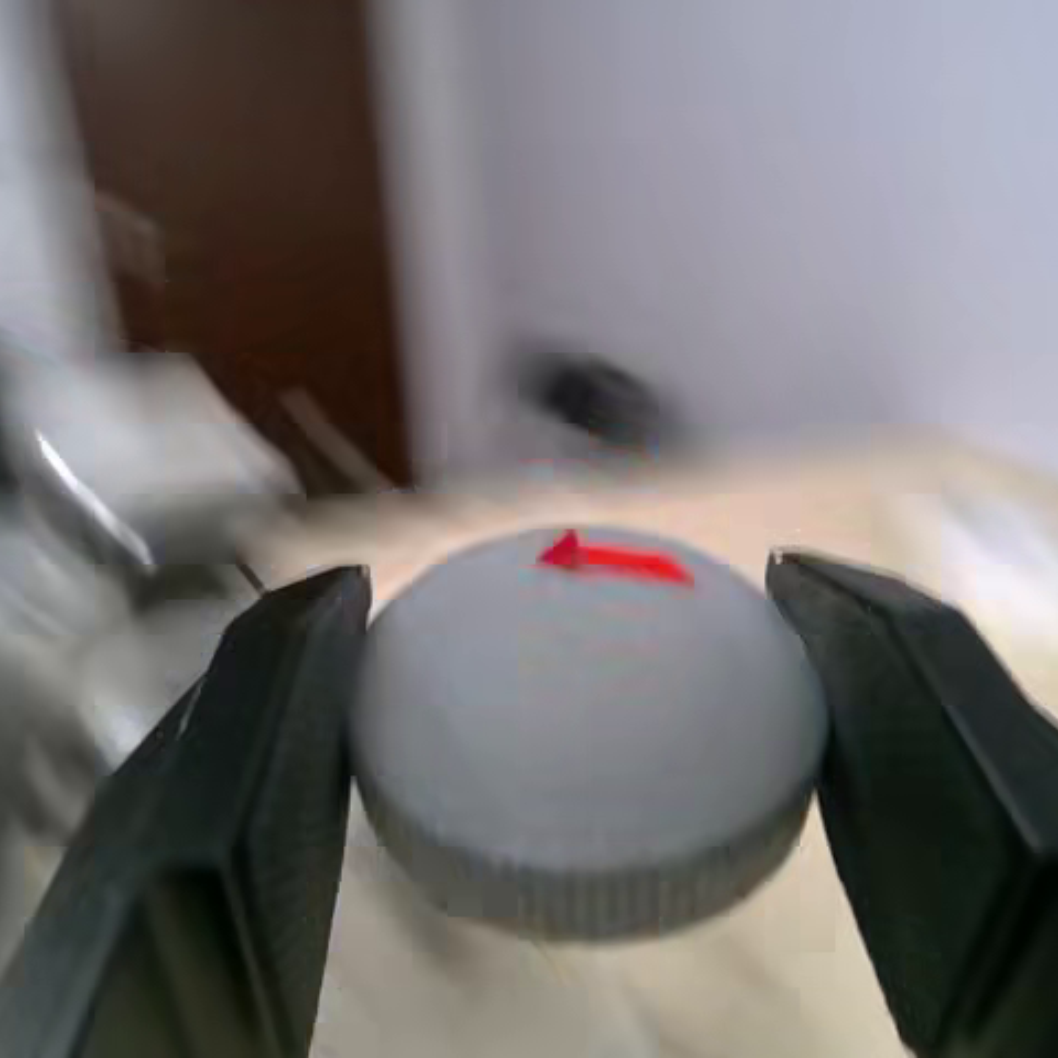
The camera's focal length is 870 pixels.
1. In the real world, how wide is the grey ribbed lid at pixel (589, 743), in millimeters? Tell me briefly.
The real-world width of the grey ribbed lid at pixel (589, 743) is close to 44 millimeters.
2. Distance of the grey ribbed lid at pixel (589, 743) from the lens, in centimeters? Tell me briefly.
The range from the camera to the grey ribbed lid at pixel (589, 743) is 7.7 centimeters.
